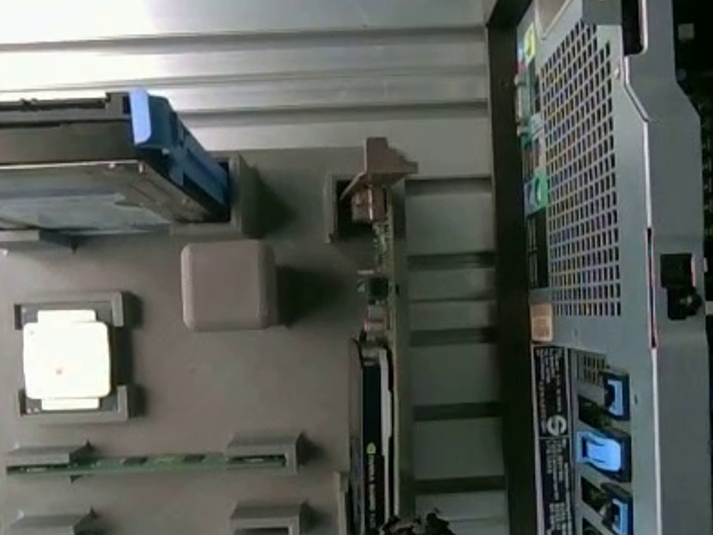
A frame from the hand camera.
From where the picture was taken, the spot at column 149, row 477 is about 0.367 meters away.
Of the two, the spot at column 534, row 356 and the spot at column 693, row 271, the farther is the spot at column 534, row 356.
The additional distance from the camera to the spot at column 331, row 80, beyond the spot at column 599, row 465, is 0.146 meters.
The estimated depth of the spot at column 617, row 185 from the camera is 0.234 meters.
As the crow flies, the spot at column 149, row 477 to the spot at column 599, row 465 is 0.234 meters.
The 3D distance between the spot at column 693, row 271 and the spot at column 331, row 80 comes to 0.232 meters.
